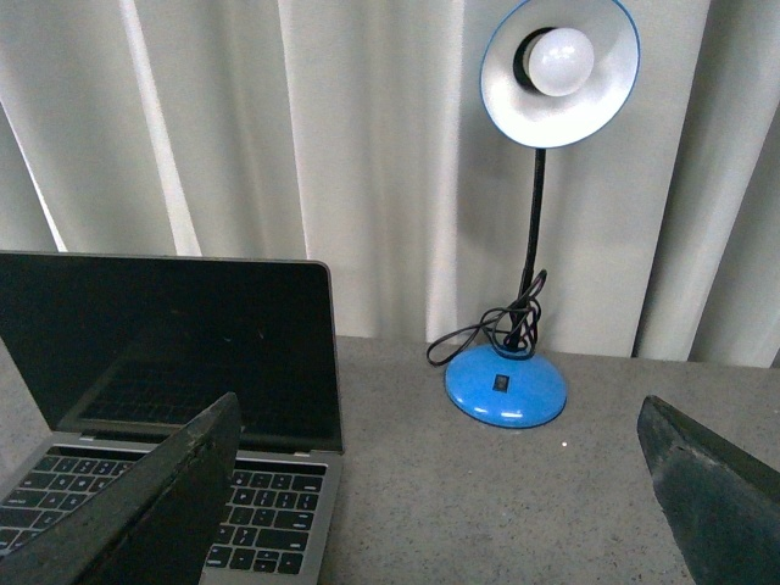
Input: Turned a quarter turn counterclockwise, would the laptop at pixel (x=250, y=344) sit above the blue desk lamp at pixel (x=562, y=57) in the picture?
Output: no
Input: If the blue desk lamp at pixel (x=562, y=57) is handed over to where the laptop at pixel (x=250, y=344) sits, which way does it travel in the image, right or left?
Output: left
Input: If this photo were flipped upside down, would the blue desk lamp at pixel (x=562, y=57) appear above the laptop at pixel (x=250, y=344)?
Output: no
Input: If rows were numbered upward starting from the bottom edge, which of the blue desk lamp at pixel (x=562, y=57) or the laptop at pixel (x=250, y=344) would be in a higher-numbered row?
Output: the blue desk lamp
